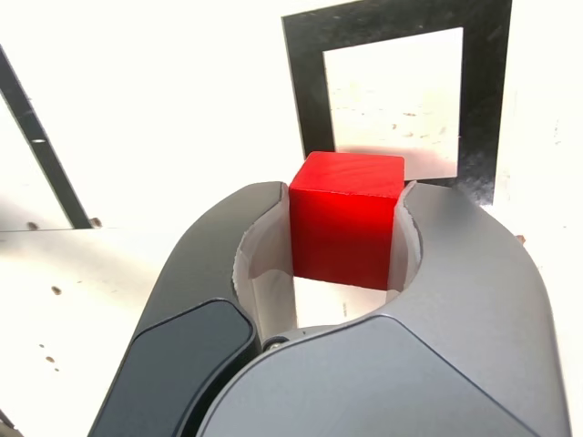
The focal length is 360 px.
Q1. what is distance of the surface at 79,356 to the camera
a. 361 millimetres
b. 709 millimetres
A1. a

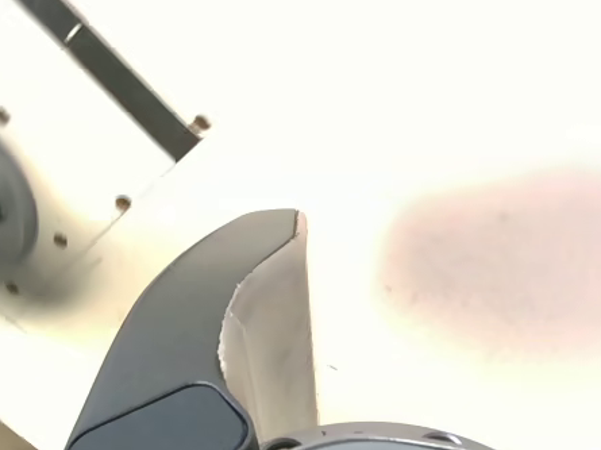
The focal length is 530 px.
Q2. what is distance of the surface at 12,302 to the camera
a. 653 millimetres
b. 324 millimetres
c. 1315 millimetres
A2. b

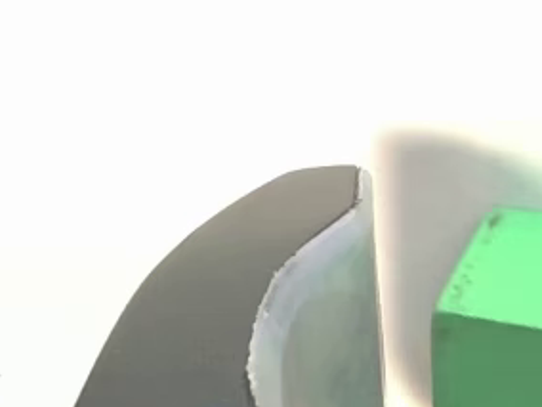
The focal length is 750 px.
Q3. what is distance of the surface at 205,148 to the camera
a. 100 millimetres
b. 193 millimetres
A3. b

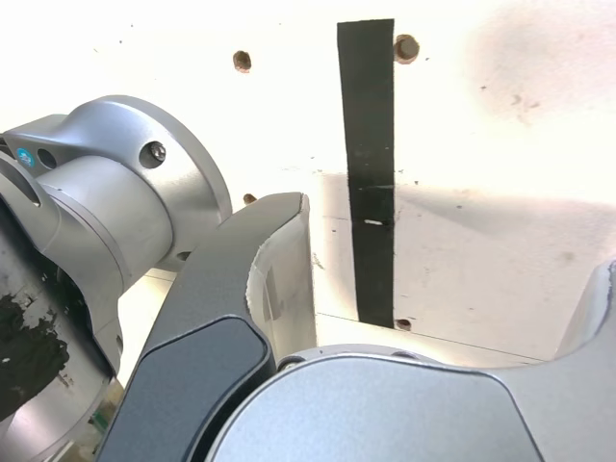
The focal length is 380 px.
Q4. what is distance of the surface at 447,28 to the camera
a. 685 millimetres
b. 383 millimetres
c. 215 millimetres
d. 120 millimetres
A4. d

